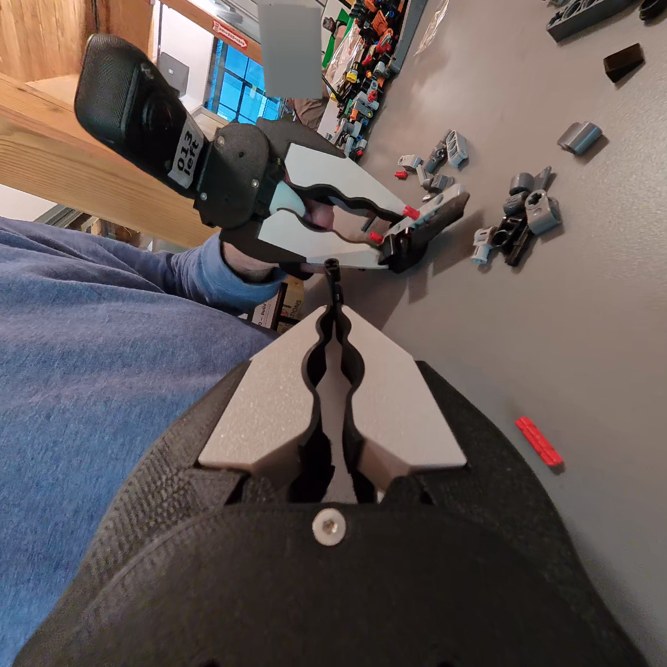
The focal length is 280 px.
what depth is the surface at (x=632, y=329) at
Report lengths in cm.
about 7.9 centimeters
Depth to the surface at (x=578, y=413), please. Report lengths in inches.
about 3.3 inches
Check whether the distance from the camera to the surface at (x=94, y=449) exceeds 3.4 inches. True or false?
true
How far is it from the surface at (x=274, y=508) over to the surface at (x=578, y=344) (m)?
about 0.101 meters
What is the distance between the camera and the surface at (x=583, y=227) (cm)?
about 9.7 centimeters
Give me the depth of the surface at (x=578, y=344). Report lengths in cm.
about 8.9 centimeters
